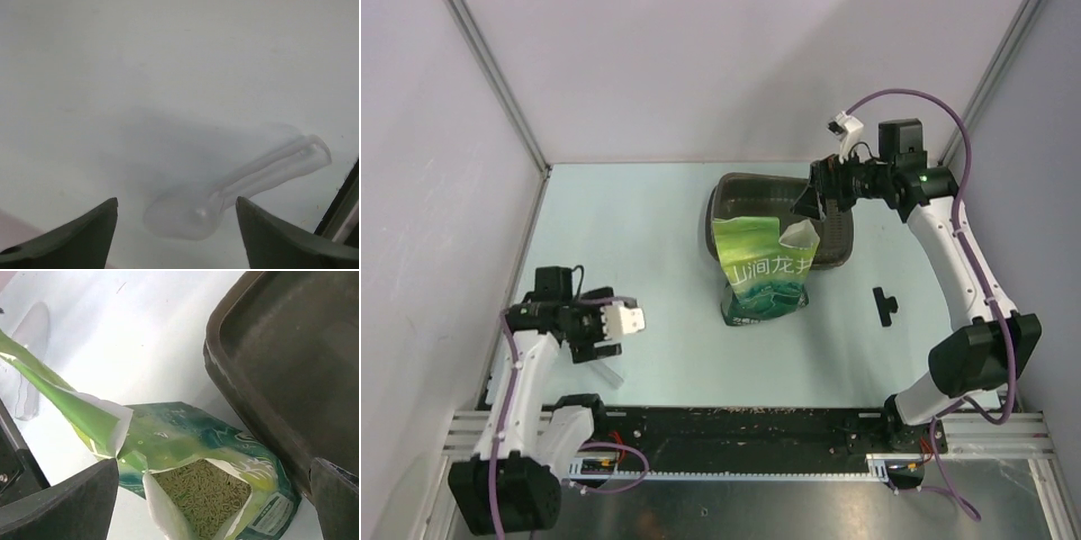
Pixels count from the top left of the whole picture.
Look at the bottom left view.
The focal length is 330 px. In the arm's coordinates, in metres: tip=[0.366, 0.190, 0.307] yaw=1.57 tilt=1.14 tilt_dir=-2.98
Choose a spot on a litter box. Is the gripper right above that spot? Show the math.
Litter box: at (348, 350)
Going straight down, the gripper lands at: (254, 478)
Offset right in the image ≈ 0.081 m
Offset up in the image ≈ 0.172 m
Image right, in the arm's axes = (cos(yaw), sin(yaw)) = (cos(1.57), sin(1.57)) = (0.001, 1.000)
Image up, in the arm's axes = (-sin(yaw), cos(yaw)) = (-1.000, 0.001)
Move = offset right * image right + offset up * image up = 0.081 * (0.001, 1.000) + 0.172 * (-1.000, 0.001) = (-0.172, 0.081) m
New position = tip + move = (0.366, 0.190) + (-0.172, 0.081) = (0.194, 0.271) m
Length of the move = sqrt((-0.172)^2 + 0.081^2) = 0.190 m
Lined up (within 0.02 m)? 0.190 >= 0.02, so no
